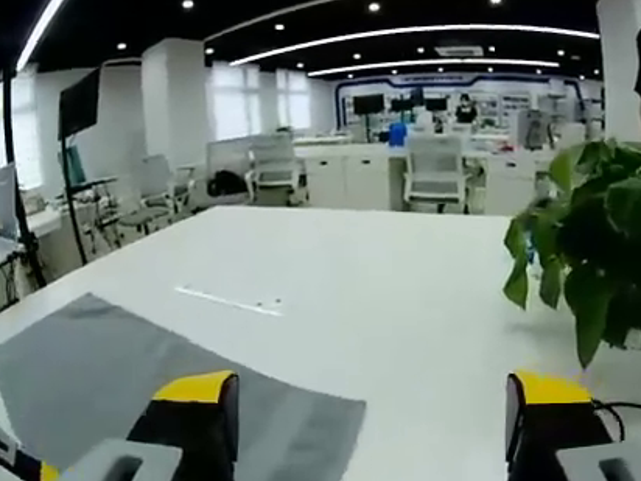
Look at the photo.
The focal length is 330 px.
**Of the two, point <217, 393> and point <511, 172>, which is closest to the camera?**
point <217, 393>

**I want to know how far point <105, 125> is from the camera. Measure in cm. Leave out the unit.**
402.6

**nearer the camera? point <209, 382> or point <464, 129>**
point <209, 382>

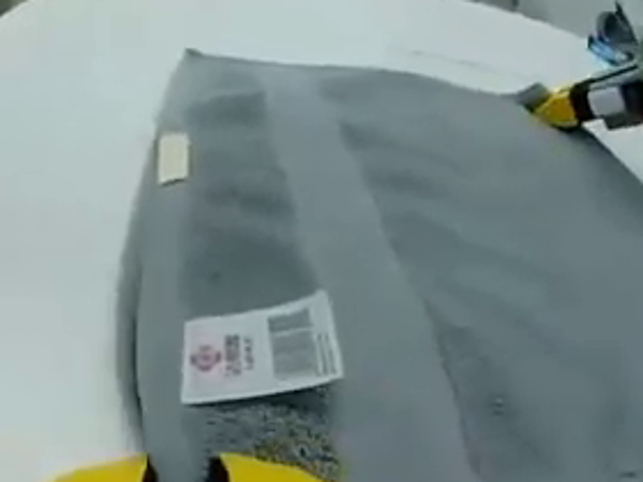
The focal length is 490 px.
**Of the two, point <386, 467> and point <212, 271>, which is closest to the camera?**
point <386, 467>

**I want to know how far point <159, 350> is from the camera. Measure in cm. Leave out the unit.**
13.9

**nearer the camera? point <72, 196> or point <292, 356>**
point <292, 356>

